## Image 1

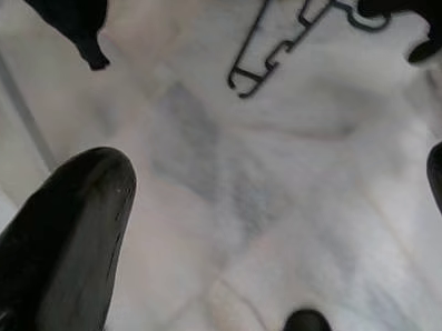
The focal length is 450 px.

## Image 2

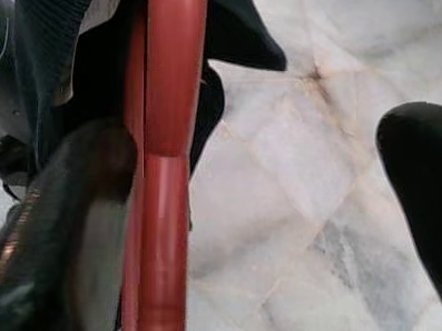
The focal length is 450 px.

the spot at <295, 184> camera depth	912 millimeters
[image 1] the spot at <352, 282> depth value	617 millimeters
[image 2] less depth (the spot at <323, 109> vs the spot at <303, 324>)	The spot at <303, 324>
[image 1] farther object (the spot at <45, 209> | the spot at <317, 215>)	The spot at <317, 215>
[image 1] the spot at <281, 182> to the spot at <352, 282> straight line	167 millimeters
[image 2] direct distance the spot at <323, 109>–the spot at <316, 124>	42 millimeters
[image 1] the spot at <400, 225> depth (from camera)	614 millimeters
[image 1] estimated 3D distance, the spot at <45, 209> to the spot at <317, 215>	591 millimeters
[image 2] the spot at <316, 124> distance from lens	978 millimeters
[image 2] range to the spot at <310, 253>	858 millimeters
